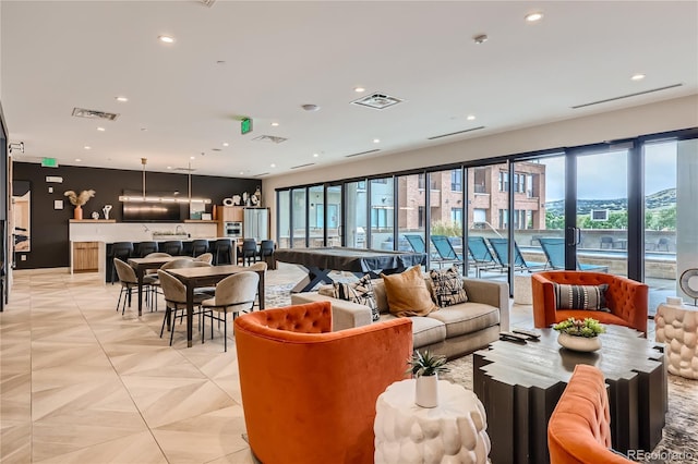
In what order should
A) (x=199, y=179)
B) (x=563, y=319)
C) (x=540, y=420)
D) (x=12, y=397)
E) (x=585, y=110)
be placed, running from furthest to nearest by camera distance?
(x=199, y=179), (x=585, y=110), (x=563, y=319), (x=12, y=397), (x=540, y=420)

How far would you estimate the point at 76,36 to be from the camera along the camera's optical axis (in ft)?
11.8

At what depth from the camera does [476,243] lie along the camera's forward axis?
8023 mm

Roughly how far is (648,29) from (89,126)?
7678 millimetres

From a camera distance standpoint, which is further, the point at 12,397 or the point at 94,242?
the point at 94,242

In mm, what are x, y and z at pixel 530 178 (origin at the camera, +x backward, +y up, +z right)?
(-7168, 938, 3157)

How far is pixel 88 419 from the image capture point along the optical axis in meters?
2.86

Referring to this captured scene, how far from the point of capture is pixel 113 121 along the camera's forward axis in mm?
6535

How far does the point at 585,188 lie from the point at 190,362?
611 cm

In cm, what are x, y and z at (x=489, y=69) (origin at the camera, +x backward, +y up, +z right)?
(-437, 173, 148)

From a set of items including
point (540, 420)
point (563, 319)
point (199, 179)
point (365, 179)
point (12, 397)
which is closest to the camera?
point (540, 420)

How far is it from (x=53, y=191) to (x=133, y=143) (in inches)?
193

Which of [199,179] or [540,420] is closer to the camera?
[540,420]

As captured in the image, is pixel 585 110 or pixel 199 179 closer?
pixel 585 110

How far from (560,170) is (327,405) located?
624 centimetres

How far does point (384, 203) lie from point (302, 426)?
8281mm

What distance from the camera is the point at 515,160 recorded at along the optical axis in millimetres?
7238

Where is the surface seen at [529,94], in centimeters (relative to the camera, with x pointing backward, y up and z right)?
(-521, 174, 228)

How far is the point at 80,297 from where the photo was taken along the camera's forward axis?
7438mm

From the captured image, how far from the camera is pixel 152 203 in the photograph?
41.2ft

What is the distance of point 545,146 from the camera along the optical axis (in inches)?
265

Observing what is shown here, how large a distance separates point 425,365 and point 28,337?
515 centimetres

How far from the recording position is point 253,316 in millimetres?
2422
